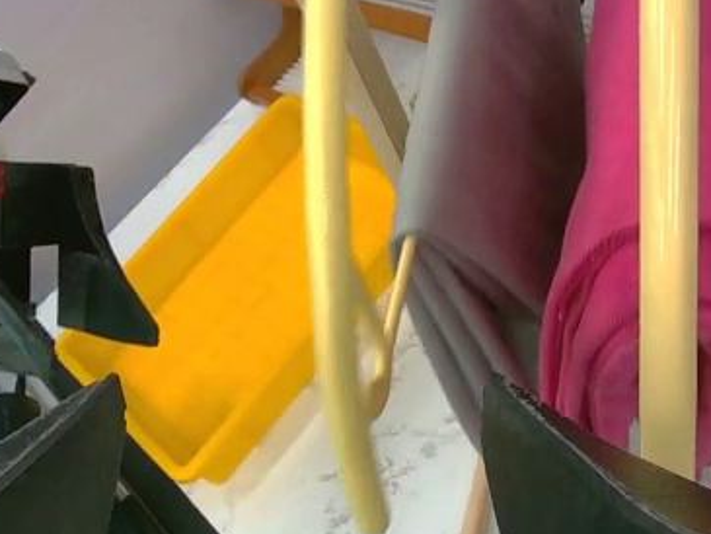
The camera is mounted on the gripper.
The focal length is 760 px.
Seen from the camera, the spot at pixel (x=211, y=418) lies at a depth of 28 inches.
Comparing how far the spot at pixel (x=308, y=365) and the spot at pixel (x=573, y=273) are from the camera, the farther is the spot at pixel (x=308, y=365).
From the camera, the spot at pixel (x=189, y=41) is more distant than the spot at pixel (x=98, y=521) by 32 inches.
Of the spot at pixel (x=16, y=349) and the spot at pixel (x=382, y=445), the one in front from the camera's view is the spot at pixel (x=16, y=349).
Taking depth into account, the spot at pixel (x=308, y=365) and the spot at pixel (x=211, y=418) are 4 inches apart.
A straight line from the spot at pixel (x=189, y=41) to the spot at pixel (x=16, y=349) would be 26 inches long.
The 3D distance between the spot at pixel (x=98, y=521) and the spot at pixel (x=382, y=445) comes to 20 inches.
